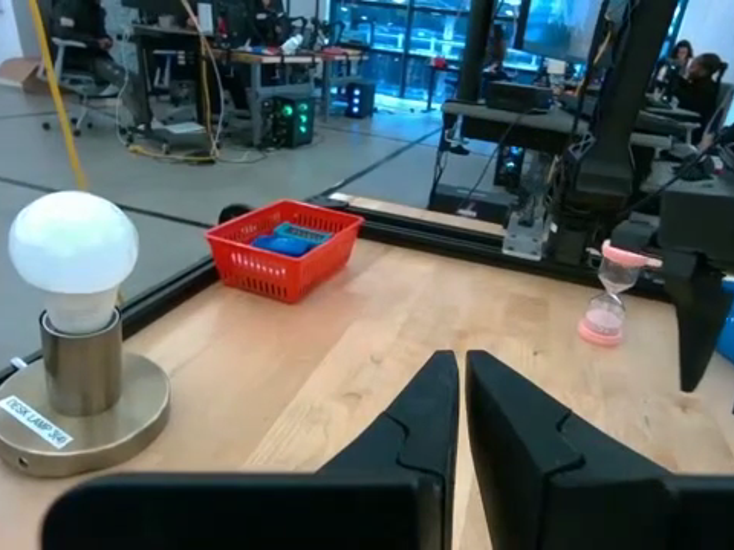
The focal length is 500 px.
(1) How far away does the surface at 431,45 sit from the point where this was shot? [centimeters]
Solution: 467.3
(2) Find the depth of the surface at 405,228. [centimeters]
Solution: 69.2
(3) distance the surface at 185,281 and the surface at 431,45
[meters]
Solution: 4.784
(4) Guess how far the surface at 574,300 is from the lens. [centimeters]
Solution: 55.9
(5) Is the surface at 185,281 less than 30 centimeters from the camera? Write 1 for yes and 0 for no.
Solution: 0
